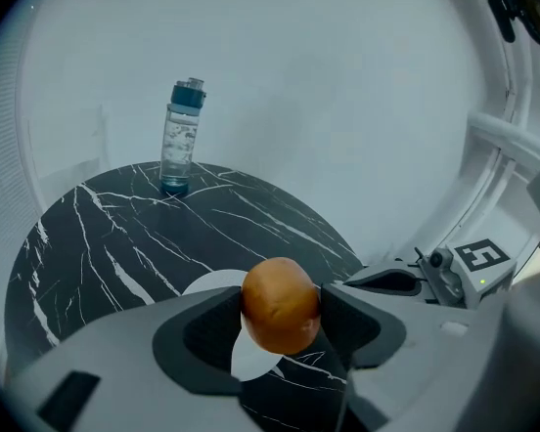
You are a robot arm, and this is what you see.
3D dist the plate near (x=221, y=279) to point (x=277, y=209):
11.6in.
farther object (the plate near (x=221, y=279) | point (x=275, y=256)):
Point (x=275, y=256).
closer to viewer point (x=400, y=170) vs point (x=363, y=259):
Point (x=400, y=170).
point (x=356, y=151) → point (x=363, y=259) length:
45.9in.
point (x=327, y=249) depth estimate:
15.5in.
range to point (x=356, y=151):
26.3in.
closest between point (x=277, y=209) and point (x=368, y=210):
Point (x=277, y=209).
